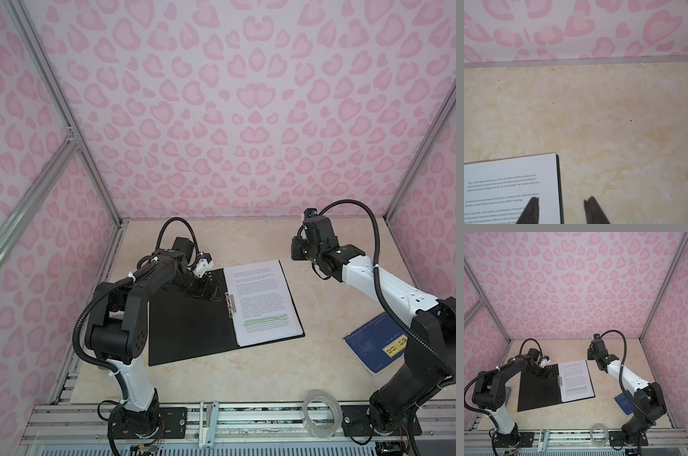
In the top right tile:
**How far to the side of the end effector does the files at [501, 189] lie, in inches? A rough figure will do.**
Looks like 4 inches left.

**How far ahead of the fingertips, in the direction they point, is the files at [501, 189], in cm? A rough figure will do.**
Looks like 13 centimetres.

